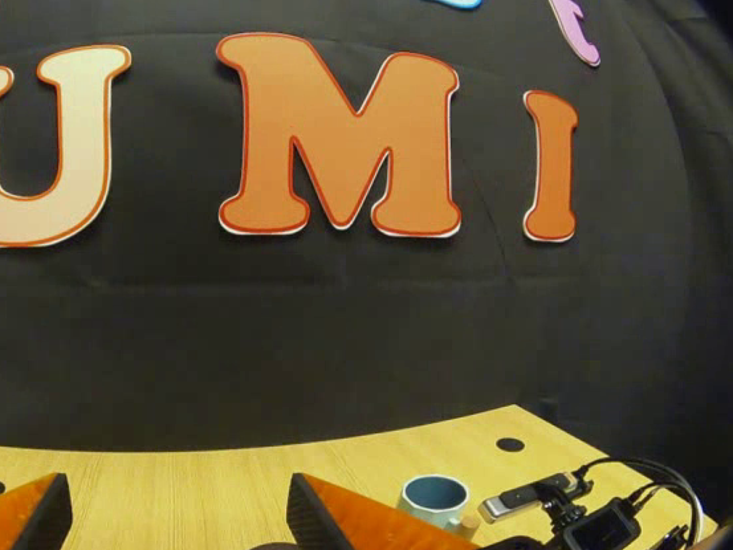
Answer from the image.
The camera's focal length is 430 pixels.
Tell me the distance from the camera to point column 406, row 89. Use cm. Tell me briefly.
Around 61.1cm.

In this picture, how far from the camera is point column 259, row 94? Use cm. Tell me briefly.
Depth: 51.2cm.

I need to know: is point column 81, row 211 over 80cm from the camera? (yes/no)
no

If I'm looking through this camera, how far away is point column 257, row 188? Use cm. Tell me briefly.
Roughly 53.0cm from the viewpoint.

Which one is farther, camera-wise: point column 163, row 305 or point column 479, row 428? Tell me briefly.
Probably point column 479, row 428.

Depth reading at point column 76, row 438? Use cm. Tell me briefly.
47.4cm or so.

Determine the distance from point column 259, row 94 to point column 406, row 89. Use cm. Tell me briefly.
Looks like 23.7cm.

